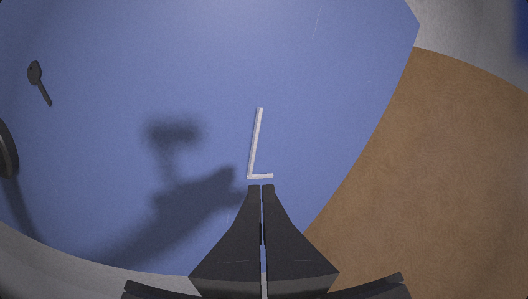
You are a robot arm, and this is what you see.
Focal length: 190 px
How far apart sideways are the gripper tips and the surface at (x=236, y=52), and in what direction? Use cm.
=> left: 2
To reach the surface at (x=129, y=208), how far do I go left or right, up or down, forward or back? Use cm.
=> left: 16; down: 7; forward: 5
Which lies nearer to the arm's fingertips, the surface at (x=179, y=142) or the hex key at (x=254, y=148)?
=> hex key at (x=254, y=148)
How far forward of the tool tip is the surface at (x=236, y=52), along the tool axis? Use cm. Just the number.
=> 7
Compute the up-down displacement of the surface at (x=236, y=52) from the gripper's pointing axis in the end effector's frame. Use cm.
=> up: 9
